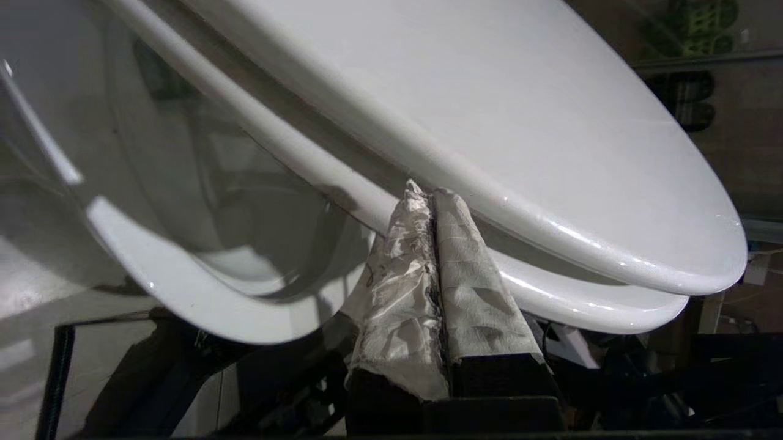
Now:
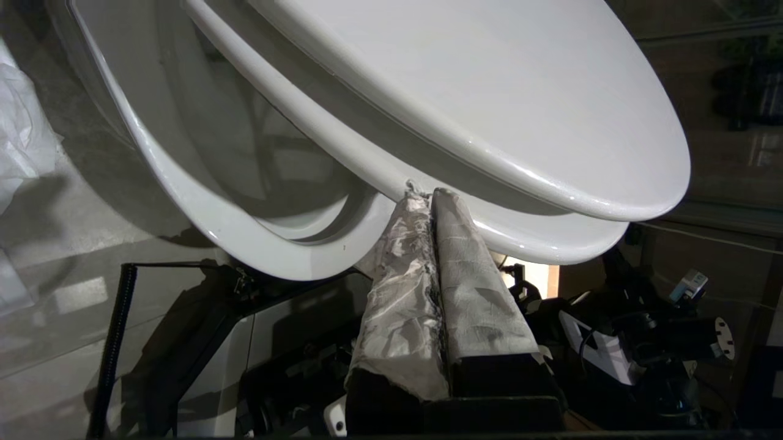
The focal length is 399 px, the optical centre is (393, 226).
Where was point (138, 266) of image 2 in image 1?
[76, 327]
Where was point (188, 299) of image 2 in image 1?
[137, 355]
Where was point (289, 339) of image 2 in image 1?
[260, 390]
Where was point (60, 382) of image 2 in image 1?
out of view
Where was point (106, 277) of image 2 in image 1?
[35, 342]
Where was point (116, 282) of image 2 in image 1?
[49, 347]
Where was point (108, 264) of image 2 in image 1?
[38, 328]
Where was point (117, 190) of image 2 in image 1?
[44, 243]
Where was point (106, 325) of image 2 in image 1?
[37, 399]
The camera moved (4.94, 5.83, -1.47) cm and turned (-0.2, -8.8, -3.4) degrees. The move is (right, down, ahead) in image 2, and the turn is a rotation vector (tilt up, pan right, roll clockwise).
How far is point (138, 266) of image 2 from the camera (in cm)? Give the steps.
Same point in image 1: (76, 327)
Lens distortion: small
Without the rotation = (76, 327) rotated by (0.2, 8.8, 3.4) degrees = (161, 300)
Shift in y = 300 - 266 = 34 px
Pixels from centre = 300 - 226 = 74 px
Depth = (focal length × move down - pixels from centre × move ahead) / shift = (399 × 5.83 - 74 × (-1.47)) / 34 = (2326.17 - (-108.78)) / 34 = 2434.95 / 34 = 71.6 cm
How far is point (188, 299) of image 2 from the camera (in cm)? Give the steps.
Same point in image 1: (137, 355)
Lens distortion: small
Without the rotation = (137, 355) rotated by (0.2, 8.8, 3.4) degrees = (210, 331)
Shift in y = 331 - 299 = 32 px
Pixels from centre = 331 - 226 = 105 px
Depth = (focal length × move down - pixels from centre × move ahead) / shift = (399 × 5.83 - 105 × (-1.47)) / 32 = (2326.17 - (-154.35)) / 32 = 2480.52 / 32 = 77.5 cm
